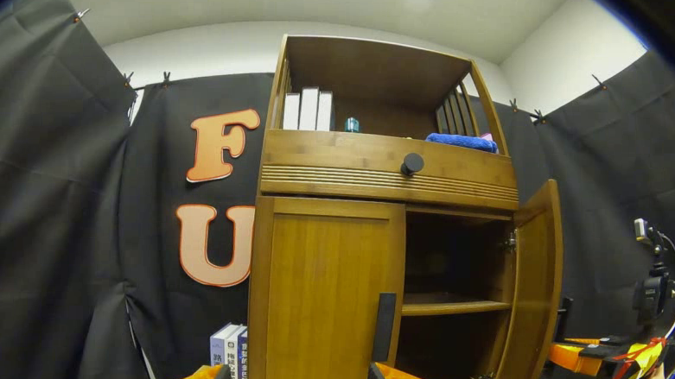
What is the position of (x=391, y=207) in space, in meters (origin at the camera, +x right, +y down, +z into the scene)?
(0.101, 0.036, 0.513)

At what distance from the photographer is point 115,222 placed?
75.3 centimetres

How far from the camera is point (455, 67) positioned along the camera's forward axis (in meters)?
0.828

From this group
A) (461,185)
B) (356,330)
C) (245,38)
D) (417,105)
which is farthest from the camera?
(245,38)

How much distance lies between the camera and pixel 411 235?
33.27 inches

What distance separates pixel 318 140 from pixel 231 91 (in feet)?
2.522

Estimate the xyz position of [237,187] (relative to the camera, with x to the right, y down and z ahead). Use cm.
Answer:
(-35.1, -1.4, 93.0)

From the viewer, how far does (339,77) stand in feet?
3.078

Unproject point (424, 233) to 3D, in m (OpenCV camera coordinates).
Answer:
(0.284, 0.152, 0.851)

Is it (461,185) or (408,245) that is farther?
(408,245)

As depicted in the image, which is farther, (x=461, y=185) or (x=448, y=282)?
(x=448, y=282)

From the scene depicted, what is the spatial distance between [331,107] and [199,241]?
671 mm

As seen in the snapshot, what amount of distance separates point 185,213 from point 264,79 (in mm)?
733

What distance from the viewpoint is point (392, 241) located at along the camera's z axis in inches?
19.63

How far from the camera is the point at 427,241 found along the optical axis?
0.848 meters

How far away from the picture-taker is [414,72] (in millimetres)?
884

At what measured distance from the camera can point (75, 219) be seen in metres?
0.552

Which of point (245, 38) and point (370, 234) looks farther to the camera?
point (245, 38)

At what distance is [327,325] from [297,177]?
0.315 metres

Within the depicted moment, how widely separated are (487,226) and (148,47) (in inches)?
88.47

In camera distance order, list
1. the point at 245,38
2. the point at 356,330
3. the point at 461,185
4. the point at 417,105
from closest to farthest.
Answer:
the point at 356,330, the point at 461,185, the point at 417,105, the point at 245,38

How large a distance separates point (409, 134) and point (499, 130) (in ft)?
1.423

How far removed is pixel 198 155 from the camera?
955 mm
